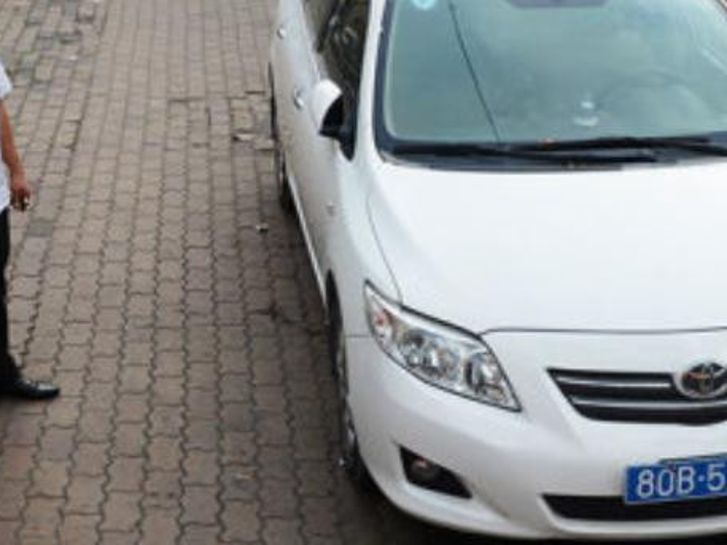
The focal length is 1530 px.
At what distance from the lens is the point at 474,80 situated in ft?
18.1

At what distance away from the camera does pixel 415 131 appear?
17.5ft

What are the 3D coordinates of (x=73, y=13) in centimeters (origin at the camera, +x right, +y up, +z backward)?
(-235, 212, -1305)

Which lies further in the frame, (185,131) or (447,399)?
(185,131)

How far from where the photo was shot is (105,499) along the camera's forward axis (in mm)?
5285

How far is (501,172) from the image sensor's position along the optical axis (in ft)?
16.7

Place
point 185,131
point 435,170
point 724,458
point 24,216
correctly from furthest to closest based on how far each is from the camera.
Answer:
point 185,131 → point 24,216 → point 435,170 → point 724,458

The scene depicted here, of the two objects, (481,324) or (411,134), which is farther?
(411,134)

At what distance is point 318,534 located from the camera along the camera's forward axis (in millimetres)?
5019

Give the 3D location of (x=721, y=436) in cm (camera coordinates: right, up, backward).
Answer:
(102, -47, -425)

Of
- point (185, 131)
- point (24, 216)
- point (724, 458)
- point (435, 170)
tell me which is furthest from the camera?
point (185, 131)

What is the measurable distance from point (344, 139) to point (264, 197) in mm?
2803

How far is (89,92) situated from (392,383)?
6448 mm

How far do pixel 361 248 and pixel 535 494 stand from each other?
1044 millimetres

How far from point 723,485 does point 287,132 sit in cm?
330

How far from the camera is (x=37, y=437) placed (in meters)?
5.71

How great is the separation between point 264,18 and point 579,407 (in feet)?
29.1

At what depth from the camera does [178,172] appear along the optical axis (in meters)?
8.75

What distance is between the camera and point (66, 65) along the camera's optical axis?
11303 mm

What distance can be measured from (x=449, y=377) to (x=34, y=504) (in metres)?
1.65

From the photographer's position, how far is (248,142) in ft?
30.4

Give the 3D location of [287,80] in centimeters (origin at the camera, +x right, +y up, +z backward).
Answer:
(-33, 86, -698)

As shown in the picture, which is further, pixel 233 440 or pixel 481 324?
pixel 233 440
